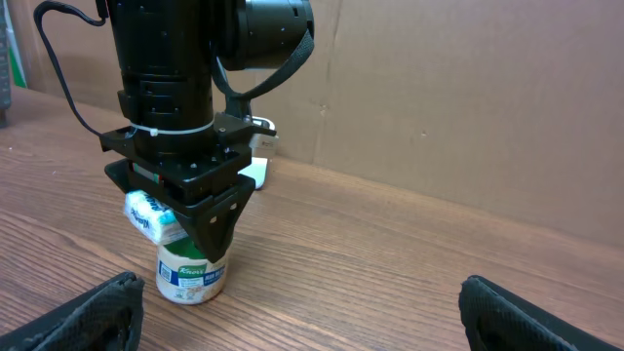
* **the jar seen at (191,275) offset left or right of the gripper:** Left: 102 millimeters
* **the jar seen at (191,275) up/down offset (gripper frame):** Down: 120 millimeters
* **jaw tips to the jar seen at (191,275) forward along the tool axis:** 137 millimeters
